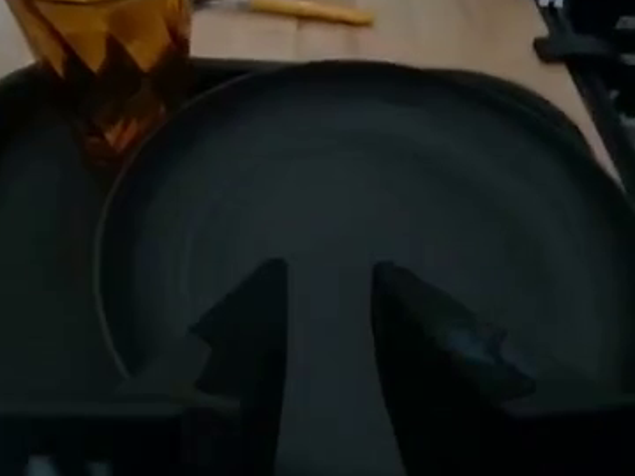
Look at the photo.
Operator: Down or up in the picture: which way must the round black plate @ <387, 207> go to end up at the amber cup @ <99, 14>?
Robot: up
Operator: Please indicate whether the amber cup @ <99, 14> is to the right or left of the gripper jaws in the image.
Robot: left
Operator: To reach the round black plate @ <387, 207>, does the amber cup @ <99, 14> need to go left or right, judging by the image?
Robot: right
